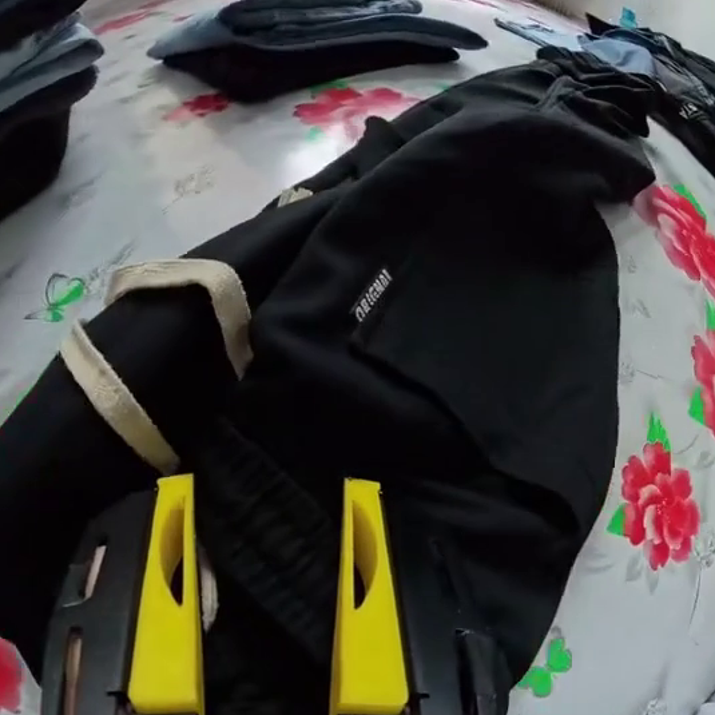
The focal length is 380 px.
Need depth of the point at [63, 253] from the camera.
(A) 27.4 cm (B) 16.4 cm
A
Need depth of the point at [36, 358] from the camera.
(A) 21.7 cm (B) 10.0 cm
A
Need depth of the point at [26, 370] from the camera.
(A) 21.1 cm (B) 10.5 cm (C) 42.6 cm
A
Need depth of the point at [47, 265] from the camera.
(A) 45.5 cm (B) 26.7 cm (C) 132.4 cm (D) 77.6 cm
B
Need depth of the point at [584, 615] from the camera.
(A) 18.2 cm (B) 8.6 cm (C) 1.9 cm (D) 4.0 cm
A
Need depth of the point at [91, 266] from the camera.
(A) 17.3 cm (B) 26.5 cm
B
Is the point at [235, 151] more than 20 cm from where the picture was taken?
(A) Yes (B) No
A
